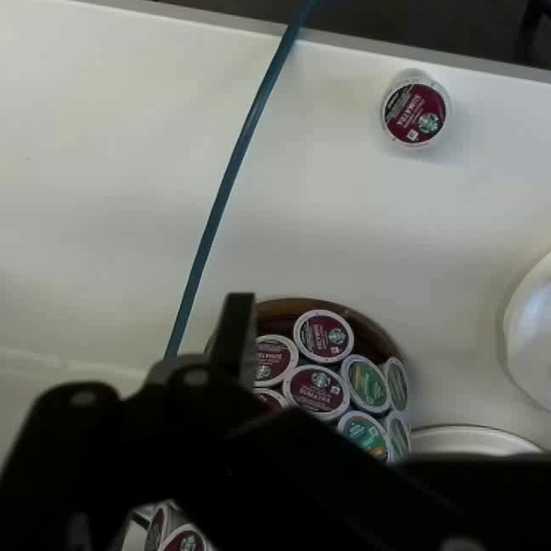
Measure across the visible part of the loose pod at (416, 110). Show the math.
True size ~ 4.9 cm
Endpoints: (396, 144), (435, 81)
Size in pixels = sqrt((435 - 396)**2 + (144 - 81)**2) = 74 px
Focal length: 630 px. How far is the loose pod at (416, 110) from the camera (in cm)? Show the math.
Distance from the camera = focal length * true size / size in pixels = 630 * 4.9 / 74 = 41.7 cm
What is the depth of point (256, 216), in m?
0.48
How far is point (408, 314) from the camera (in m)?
0.52
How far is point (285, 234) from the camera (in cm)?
48.9
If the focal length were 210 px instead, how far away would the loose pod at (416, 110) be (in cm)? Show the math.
Distance from the camera = focal length * true size / size in pixels = 210 * 4.9 / 74 = 13.9 cm
